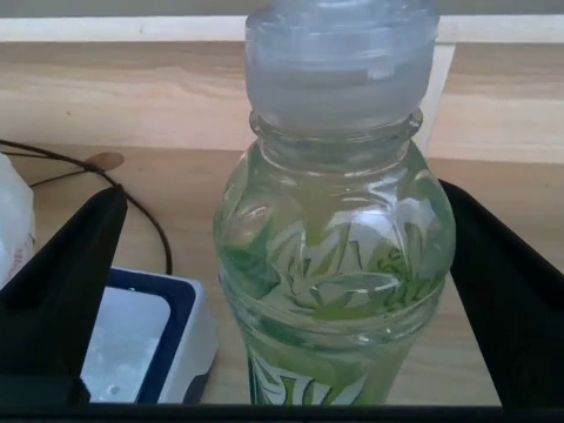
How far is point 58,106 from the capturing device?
0.450 meters

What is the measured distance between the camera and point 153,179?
42.0cm

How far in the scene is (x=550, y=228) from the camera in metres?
0.369

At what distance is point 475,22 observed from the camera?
276mm

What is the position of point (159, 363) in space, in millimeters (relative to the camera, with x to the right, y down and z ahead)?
(-60, 74, 181)

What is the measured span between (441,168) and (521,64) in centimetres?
12.2

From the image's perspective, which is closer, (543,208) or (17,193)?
(17,193)

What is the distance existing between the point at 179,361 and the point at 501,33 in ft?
0.975

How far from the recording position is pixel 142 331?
0.192 m

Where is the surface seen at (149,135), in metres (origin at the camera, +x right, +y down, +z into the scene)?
(-0.166, -0.095, 0.468)

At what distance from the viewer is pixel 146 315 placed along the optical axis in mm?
199

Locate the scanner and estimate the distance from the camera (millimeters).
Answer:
(139,341), 189 millimeters

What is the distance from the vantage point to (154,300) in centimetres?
20.7

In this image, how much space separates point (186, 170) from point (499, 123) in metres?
0.349

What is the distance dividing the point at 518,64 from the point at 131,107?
417mm

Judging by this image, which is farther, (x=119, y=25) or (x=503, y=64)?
(x=503, y=64)

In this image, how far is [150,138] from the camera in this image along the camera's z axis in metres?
0.470

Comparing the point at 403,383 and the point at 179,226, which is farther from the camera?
the point at 179,226

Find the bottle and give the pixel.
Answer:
(337,293)
